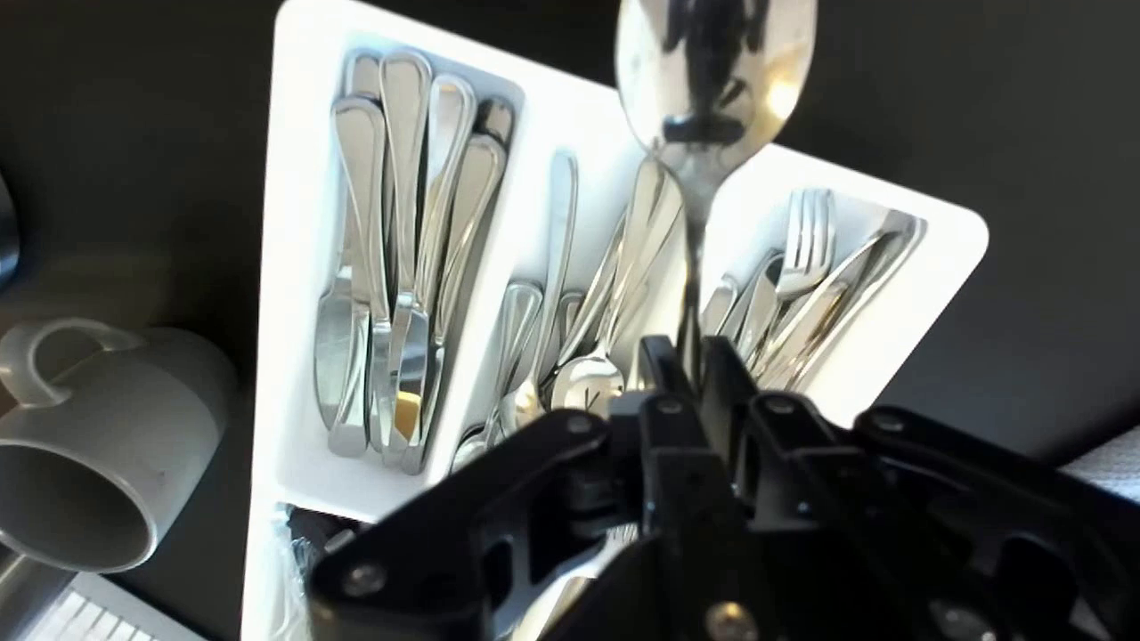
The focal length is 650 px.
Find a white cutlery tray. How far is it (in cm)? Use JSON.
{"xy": [289, 268], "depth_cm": 29.9}
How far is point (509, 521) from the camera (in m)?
0.098
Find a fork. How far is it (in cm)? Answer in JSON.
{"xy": [810, 235], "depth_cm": 30.6}
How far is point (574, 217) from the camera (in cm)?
31.2
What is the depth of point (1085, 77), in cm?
27.1
